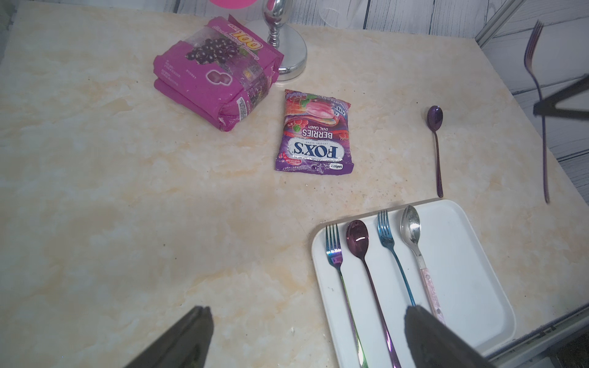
* **approach-axis distance from the jaw tips to the spoon @ 356,233:** 7.1 inches
* **approach-axis distance from the jaw tips to the pink handle:** 5.8 inches
* **approach-axis distance from the jaw tips to the blue fork @ 385,236:** 7.9 inches
